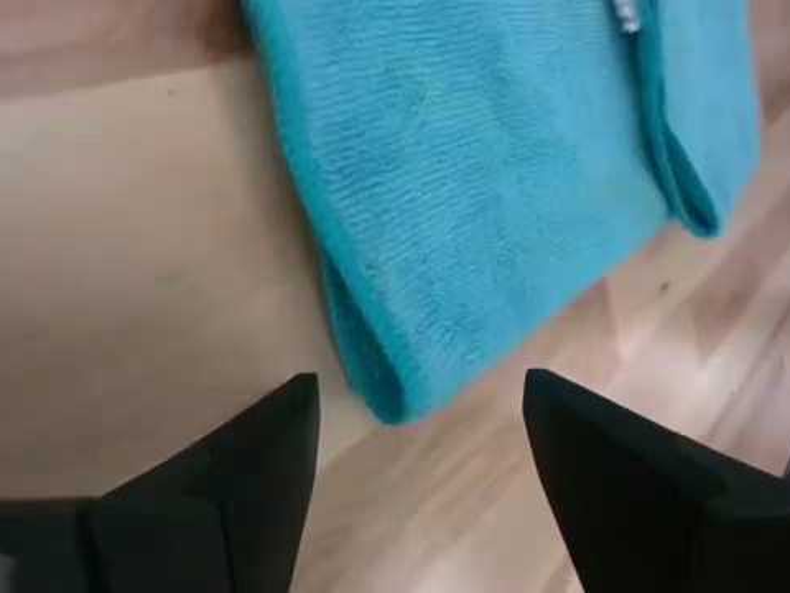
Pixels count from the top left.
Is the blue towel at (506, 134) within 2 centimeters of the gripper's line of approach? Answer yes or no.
no
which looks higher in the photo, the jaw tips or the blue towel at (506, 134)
the blue towel at (506, 134)
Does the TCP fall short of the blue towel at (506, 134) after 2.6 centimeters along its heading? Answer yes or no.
yes
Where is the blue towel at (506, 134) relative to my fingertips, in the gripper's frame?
right: 2.8 centimeters / up: 4.9 centimeters / forward: 6.0 centimeters
